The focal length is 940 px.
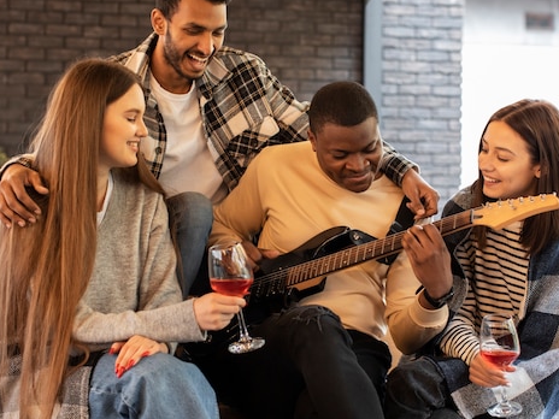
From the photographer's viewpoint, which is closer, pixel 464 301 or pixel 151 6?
pixel 464 301

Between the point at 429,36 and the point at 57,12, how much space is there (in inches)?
128

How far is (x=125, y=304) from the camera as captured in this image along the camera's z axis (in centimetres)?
249

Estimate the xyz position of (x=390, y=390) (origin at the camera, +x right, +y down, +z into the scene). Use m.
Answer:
(0.28, 0.46, 2.39)

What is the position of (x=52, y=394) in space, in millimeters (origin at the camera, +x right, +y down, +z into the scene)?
(-533, 434, 2217)

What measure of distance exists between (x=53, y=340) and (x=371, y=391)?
0.78 metres

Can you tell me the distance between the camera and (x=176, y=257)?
2587 millimetres

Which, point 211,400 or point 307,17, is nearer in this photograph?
point 211,400

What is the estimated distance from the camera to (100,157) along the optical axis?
8.21 feet

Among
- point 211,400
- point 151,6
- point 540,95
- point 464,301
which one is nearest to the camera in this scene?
point 211,400

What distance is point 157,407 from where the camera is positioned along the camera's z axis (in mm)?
2121

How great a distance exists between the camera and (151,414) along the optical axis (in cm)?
212

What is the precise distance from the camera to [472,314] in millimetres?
2707

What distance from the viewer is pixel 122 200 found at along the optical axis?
2.60 meters

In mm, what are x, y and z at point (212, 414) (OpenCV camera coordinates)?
(-159, 488, 2236)

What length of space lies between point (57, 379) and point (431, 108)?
6.59 m

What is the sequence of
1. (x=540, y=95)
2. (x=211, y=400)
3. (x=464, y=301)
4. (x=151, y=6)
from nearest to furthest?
(x=211, y=400), (x=464, y=301), (x=151, y=6), (x=540, y=95)

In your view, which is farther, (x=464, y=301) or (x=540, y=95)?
(x=540, y=95)

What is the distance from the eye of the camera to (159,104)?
3199 mm

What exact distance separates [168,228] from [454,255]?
0.82 meters

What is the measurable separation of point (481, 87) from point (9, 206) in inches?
328

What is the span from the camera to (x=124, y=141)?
248 centimetres

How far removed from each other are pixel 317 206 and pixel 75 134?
815mm
